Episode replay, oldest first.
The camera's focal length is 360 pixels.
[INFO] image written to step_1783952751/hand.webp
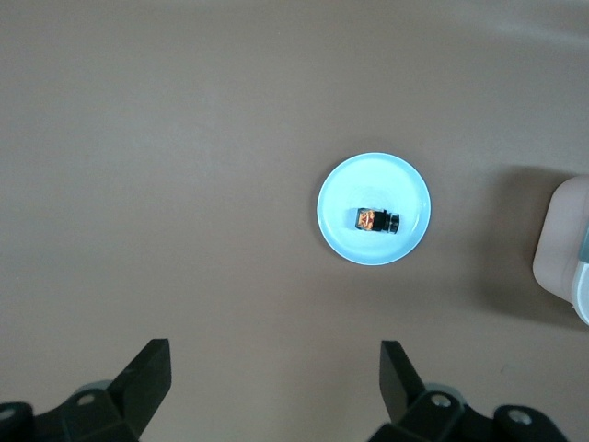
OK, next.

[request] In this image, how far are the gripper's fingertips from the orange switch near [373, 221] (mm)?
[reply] The orange switch near [373, 221] sits 437 mm from the gripper's fingertips.
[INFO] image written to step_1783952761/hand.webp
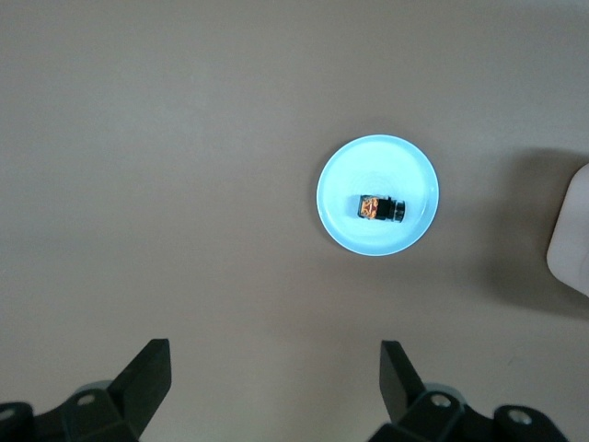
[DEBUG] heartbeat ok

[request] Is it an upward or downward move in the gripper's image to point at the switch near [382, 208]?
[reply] Pointing the TCP at the switch near [382, 208] means moving it in the image up.
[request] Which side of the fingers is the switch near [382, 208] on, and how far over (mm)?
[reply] Compared with the fingertips, the switch near [382, 208] sits off to the side by 137 mm to the right.
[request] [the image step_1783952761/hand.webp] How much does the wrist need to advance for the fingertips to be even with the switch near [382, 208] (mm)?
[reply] For the fingertips to be even with the switch near [382, 208], the arm must advance 377 mm.
